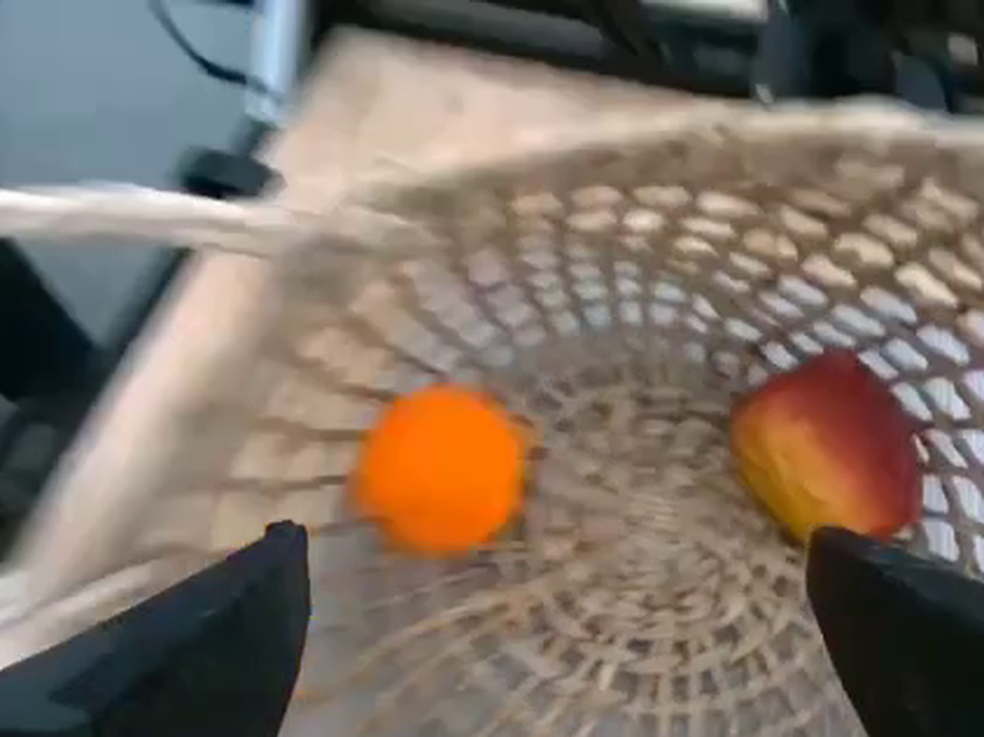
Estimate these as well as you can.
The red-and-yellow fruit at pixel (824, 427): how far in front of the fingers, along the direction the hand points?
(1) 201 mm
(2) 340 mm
(1) 201 mm
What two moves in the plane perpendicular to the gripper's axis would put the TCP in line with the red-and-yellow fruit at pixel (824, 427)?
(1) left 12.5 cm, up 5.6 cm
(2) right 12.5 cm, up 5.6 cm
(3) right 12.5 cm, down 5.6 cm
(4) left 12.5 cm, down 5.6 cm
(3) right 12.5 cm, down 5.6 cm
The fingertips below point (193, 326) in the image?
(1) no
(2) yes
(2) yes
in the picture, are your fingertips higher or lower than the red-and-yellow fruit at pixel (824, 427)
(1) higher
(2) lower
(2) lower
